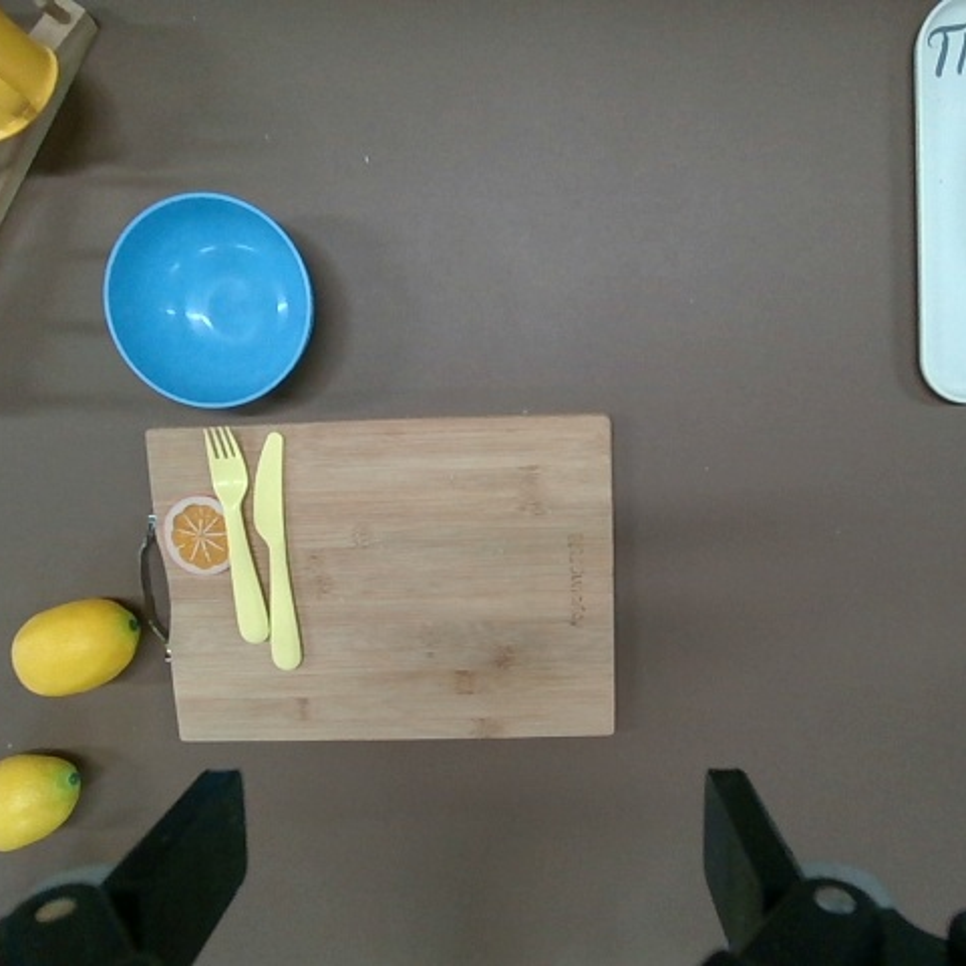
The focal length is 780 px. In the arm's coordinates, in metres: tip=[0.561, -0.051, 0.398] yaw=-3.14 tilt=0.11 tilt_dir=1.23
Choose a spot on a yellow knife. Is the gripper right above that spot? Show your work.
Yellow knife: at (278, 548)
Going straight down, the gripper lands at: (531, 475)
Error right in the image ≈ -0.181 m
Error up in the image ≈ -0.050 m
Image right, in the arm's axes = (cos(yaw), sin(yaw)) = (cos(-3.14), sin(-3.14)) = (-1.000, -0.002)
Image up, in the arm's axes = (-sin(yaw), cos(yaw)) = (0.002, -1.000)
Move = error right × image right + error up × image up = -0.181 × (-1.000, -0.002) + (-0.050) × (0.002, -1.000) = (0.181, 0.050) m
Goal = tip + move = (0.561, -0.051) + (0.181, 0.050) = (0.742, -0.001) m
Distance to move = √(0.181² + 0.050²) = 0.188 m
Lined up (within 0.02 m)? 0.188 ≥ 0.02, so no
